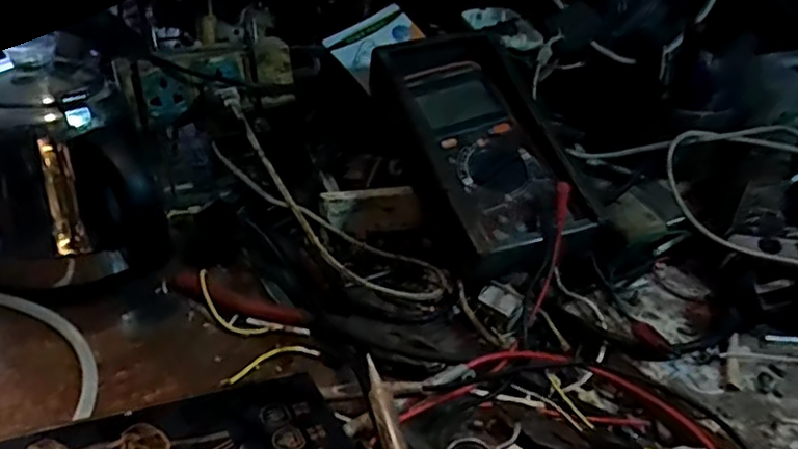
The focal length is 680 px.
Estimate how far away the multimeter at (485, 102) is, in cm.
52.4
